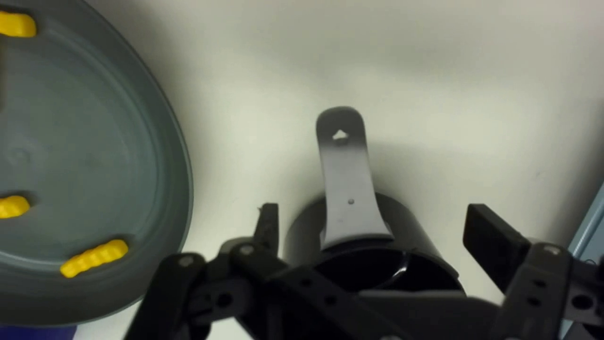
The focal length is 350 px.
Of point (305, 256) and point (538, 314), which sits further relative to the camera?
point (305, 256)

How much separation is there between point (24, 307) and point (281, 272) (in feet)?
0.89

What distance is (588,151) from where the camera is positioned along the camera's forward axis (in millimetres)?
246

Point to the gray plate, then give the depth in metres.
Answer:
(71, 155), 0.238 metres

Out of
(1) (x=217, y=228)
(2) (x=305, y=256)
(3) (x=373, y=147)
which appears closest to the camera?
(2) (x=305, y=256)

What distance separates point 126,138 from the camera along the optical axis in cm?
23.1

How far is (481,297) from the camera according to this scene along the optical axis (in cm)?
30.4

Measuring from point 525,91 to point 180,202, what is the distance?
241 millimetres

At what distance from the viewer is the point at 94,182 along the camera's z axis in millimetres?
245

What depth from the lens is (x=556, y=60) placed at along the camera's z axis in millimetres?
220

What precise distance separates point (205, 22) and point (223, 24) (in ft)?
0.04

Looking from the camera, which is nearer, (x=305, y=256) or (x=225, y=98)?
(x=305, y=256)

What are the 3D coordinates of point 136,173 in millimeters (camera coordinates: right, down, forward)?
(-116, 2, 241)

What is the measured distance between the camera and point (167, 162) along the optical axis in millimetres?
230

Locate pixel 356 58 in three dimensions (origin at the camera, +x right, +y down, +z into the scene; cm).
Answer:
(3.3, -7.1, 21.9)

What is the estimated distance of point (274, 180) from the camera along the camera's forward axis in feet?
0.83

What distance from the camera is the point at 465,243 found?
6.31 inches

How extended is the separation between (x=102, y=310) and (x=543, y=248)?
285 mm
